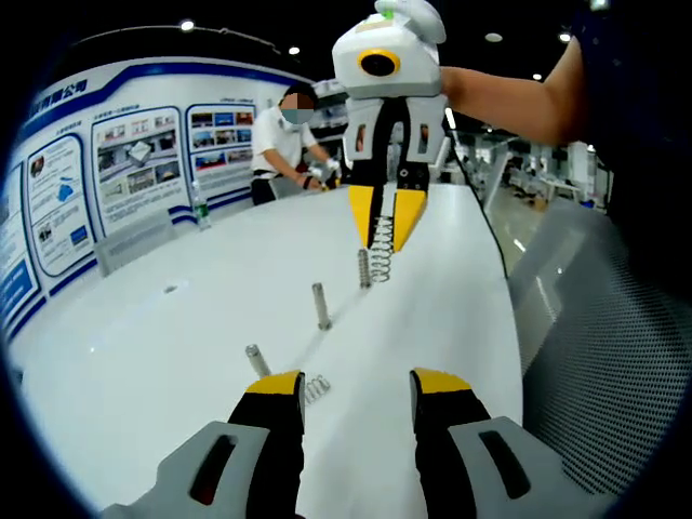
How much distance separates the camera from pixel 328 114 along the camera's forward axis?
2.63 m

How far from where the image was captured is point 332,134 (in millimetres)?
2177

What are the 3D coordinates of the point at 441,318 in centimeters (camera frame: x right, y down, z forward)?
(10.8, 6.4, 25.8)

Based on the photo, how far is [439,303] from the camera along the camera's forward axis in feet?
0.94

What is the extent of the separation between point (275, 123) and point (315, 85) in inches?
53.72

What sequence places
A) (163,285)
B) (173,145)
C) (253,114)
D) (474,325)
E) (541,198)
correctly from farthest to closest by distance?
(541,198) → (253,114) → (173,145) → (163,285) → (474,325)

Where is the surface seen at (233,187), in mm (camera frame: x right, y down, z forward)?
(-1290, -837, 2137)

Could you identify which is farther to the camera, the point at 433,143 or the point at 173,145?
the point at 173,145

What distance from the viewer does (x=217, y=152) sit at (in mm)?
1859

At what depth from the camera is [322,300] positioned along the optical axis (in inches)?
9.61

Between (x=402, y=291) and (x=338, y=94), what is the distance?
251.6cm

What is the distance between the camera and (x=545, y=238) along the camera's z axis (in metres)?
0.25

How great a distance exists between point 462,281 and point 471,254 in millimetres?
114

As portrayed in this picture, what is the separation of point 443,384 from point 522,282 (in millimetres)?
305

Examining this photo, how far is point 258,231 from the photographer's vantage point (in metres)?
0.69

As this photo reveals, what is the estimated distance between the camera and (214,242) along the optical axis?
64.3cm

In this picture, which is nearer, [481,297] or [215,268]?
[481,297]

